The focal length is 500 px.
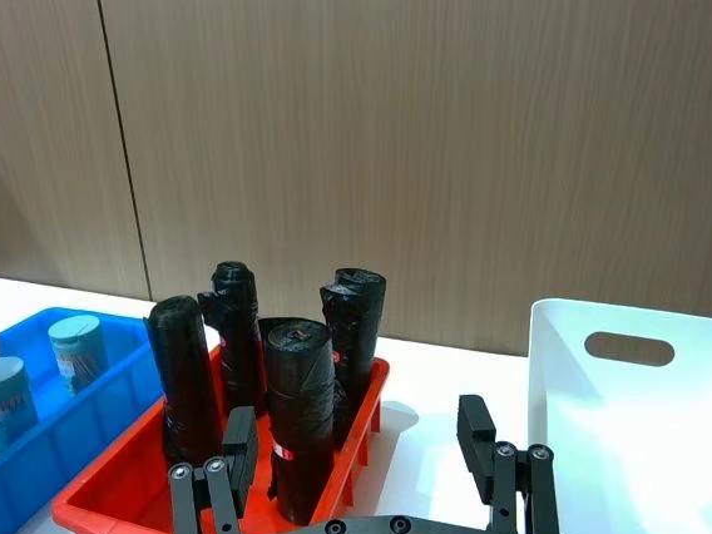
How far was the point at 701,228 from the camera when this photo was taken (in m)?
0.506

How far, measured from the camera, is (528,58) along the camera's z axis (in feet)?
1.622

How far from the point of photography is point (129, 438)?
37.4 cm

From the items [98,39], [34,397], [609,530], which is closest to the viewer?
[609,530]

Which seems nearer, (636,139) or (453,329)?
(636,139)

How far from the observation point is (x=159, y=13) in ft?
1.932

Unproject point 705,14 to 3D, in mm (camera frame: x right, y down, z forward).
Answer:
(312, -226, 441)

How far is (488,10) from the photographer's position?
19.23 inches

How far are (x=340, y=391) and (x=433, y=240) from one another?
0.768 ft

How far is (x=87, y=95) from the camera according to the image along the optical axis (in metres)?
0.659

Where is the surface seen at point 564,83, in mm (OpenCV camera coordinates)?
(209, -184, 493)

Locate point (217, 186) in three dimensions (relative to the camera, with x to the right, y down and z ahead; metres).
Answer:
(-0.184, -0.108, 0.652)

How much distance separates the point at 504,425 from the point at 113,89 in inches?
24.90

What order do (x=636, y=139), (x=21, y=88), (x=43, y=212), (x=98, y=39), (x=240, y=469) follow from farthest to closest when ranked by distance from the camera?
(x=43, y=212) → (x=21, y=88) → (x=98, y=39) → (x=636, y=139) → (x=240, y=469)

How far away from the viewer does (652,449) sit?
0.465m

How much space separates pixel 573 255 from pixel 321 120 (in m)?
0.326

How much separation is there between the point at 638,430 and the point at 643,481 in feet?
0.217

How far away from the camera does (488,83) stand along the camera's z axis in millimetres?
513

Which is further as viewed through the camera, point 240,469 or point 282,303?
point 282,303

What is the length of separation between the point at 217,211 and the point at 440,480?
43.9 cm

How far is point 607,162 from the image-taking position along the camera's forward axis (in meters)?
0.509

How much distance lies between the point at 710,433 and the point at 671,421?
0.031 metres
